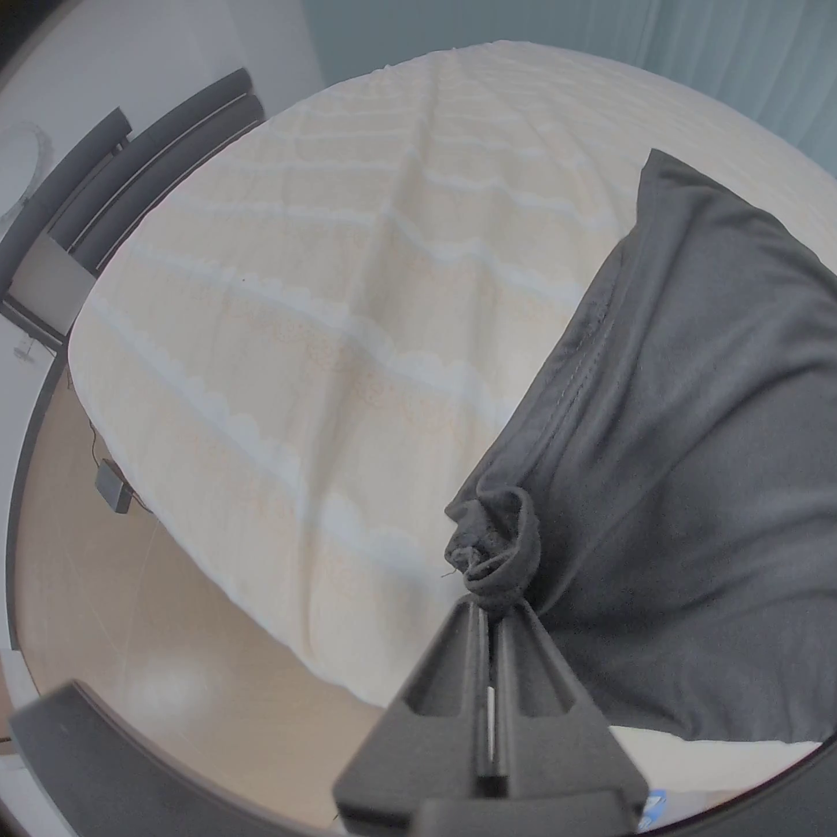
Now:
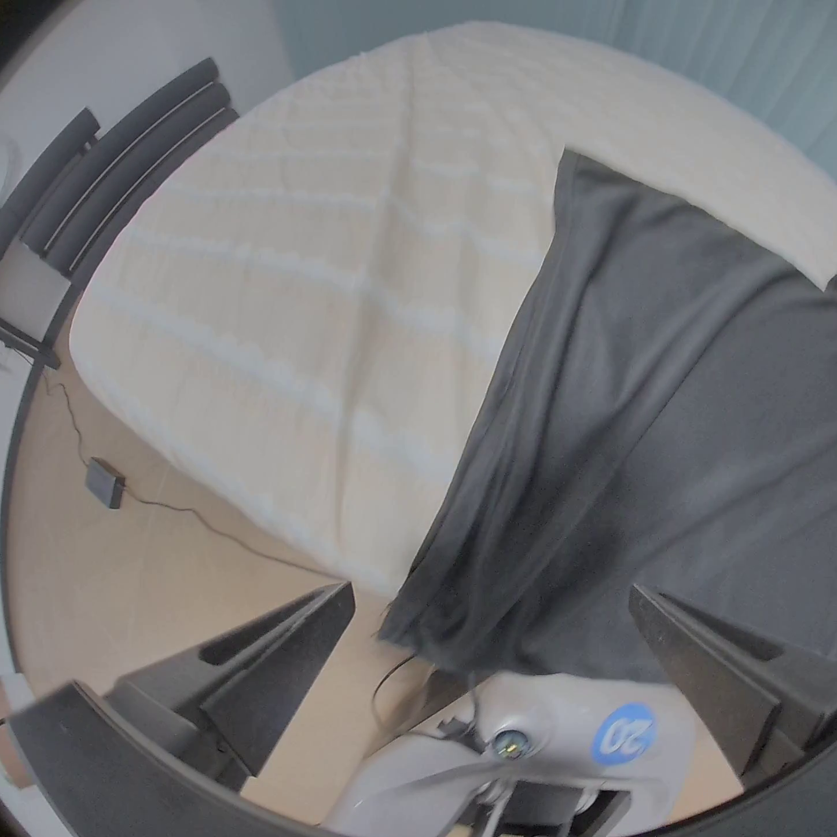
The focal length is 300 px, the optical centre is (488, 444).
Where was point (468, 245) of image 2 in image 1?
[486, 273]
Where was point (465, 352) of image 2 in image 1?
[474, 422]
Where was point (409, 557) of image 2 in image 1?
[391, 682]
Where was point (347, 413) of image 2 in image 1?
[317, 497]
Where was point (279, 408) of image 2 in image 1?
[242, 478]
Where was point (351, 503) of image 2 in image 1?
[320, 611]
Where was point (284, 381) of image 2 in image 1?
[249, 443]
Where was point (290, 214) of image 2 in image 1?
[282, 232]
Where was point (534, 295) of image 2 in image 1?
[570, 343]
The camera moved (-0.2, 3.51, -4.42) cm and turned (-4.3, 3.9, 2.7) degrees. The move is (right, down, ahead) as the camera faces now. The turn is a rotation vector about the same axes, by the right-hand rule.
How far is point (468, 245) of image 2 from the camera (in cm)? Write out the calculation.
In image 1: (486, 273)
Lens distortion: too large to triangulate
Depth by eye ≈ 18.7 cm
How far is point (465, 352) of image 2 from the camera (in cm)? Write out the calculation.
In image 1: (474, 422)
Lens distortion: small
Corrected for the turn = (474, 422) rotated by (4.3, -3.9, -2.7) degrees = (452, 400)
Shift in y = 400 − 352 = 48 px
Pixels from centre = 400 − 444 = -44 px
Depth = (focal length × move down − pixels from centre × move ahead) / shift = (300 × 3.51 − (-44) × (-4.42)) / 48 = (1053 − 194.48) / 48 = 858.52 / 48 = 17.9 cm
